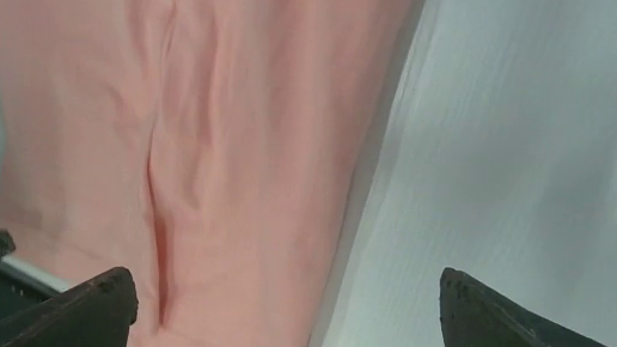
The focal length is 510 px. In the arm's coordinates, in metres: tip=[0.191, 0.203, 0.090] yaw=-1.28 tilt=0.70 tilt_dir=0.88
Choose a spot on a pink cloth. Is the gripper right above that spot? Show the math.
Pink cloth: at (193, 48)
Going straight down, the gripper lands at: (365, 210)
Gap right in the picture ~ -0.080 m
Gap up in the picture ~ 0.065 m
Picture right, in the arm's axes = (cos(yaw), sin(yaw)) = (cos(-1.28), sin(-1.28)) = (0.287, -0.958)
Picture up, in the arm's axes = (-sin(yaw), cos(yaw)) = (0.958, 0.287)
Move = gap right * picture right + gap up * picture up = -0.080 * (0.287, -0.958) + 0.065 * (0.958, 0.287) = (0.039, 0.095) m
Target = tip + move = (0.191, 0.203) + (0.039, 0.095) = (0.230, 0.298) m
Length of the move = sqrt(0.039**2 + 0.095**2) = 0.103 m
Lined up (within 0.02 m)? 0.103 >= 0.02, so no
